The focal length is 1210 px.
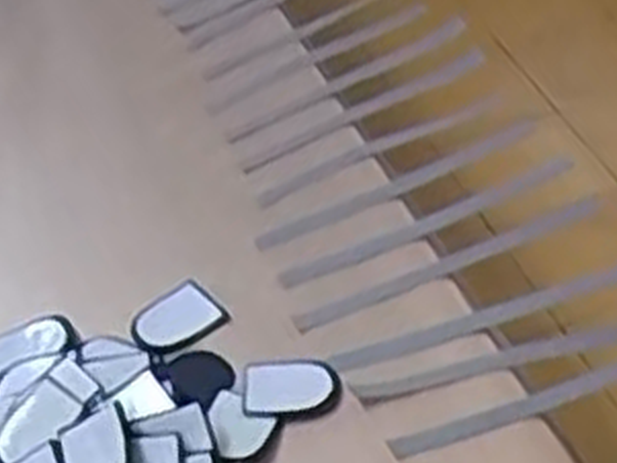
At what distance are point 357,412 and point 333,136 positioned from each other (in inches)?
6.19

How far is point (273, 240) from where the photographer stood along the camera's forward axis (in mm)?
496

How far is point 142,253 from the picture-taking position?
0.501 metres

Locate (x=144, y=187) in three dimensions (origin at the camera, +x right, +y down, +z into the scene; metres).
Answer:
(-0.071, -0.019, 0.536)

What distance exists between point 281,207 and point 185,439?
0.136m

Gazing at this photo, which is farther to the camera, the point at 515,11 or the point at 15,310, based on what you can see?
the point at 515,11

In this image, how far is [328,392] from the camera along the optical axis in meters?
0.431

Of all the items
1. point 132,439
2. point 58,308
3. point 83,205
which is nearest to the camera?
point 132,439

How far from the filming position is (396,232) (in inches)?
19.33

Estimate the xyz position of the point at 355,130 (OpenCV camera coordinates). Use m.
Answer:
(0.021, -0.045, 0.541)

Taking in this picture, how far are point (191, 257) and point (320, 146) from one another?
8.2 cm

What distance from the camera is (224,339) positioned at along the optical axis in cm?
45.8

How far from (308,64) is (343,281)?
0.151 m

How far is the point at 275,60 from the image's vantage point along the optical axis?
1.936 feet

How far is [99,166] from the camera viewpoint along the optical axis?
0.550m

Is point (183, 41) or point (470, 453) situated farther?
point (183, 41)

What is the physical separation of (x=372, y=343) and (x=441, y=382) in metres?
0.033

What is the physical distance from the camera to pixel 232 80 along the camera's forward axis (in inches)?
22.99

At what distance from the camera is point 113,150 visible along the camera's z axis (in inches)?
22.05

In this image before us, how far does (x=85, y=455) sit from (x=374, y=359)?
109mm

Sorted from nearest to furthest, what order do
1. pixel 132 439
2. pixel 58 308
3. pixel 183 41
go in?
pixel 132 439 < pixel 58 308 < pixel 183 41

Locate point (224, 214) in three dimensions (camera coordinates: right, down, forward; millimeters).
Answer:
(-35, -7, 513)

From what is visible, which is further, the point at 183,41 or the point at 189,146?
the point at 183,41
